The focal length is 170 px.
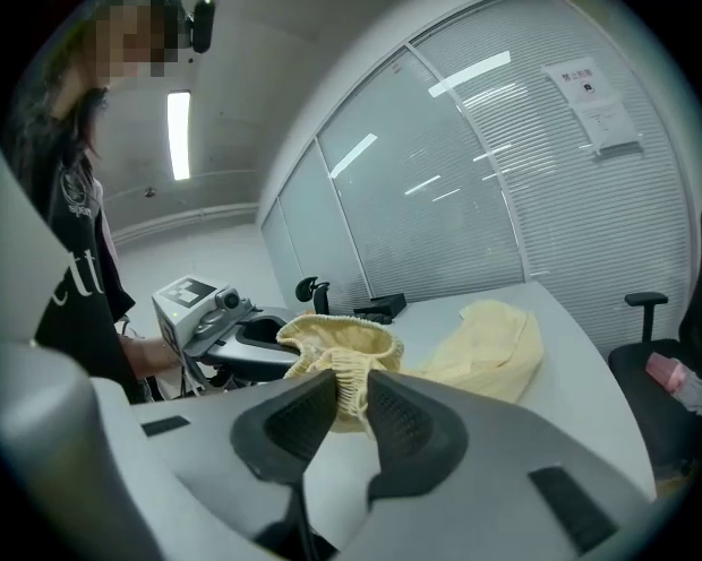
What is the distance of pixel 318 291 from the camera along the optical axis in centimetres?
109.5

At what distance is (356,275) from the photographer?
147.3 cm

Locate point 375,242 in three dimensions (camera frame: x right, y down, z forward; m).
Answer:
(0.177, -0.278, 1.228)

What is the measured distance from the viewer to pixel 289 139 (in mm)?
1593

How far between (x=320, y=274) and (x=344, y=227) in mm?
653

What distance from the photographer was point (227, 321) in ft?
0.546

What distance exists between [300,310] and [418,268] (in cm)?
199.4

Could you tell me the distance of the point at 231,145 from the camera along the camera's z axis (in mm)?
2021

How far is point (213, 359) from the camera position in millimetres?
128

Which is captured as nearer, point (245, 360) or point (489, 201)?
point (245, 360)

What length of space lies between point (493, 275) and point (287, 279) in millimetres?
2560

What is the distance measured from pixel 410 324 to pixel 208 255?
10.650ft

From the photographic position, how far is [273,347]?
0.136 meters

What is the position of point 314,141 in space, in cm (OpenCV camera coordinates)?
(-35.4, -130.9, 135.1)

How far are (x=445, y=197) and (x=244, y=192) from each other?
3540mm

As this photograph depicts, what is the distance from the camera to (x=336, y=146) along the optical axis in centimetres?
120.2

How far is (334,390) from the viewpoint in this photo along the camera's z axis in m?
0.100

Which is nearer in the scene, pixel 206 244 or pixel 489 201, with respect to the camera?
pixel 489 201

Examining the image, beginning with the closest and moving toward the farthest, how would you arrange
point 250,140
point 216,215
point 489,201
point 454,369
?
point 454,369
point 489,201
point 250,140
point 216,215

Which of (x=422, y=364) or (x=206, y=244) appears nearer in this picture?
(x=422, y=364)

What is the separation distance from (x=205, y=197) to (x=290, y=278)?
229.9 centimetres

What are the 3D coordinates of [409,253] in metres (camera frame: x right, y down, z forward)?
(0.375, -0.172, 1.060)

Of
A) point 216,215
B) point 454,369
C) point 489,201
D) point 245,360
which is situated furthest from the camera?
point 216,215
